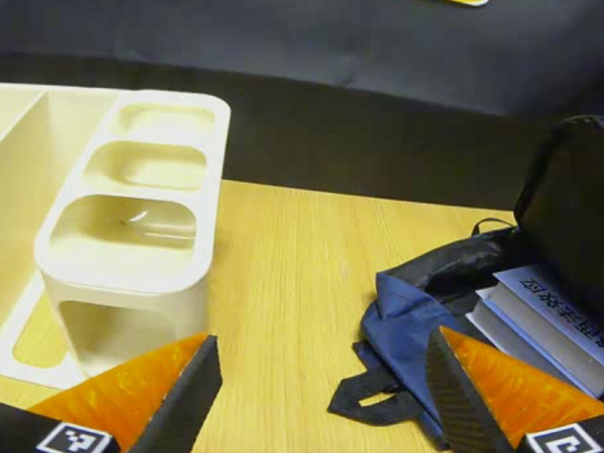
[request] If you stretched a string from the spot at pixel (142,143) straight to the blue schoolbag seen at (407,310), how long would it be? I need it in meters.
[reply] 0.267 meters.
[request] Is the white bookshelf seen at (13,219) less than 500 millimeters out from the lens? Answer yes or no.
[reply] Yes.
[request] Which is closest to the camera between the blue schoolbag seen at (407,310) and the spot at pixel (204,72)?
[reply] The blue schoolbag seen at (407,310).
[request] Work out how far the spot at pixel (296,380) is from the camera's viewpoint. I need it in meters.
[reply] 0.311 meters.
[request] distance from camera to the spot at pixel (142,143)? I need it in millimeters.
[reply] 293 millimeters.
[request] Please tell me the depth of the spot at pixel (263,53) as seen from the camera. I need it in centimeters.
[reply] 51.6 centimeters.
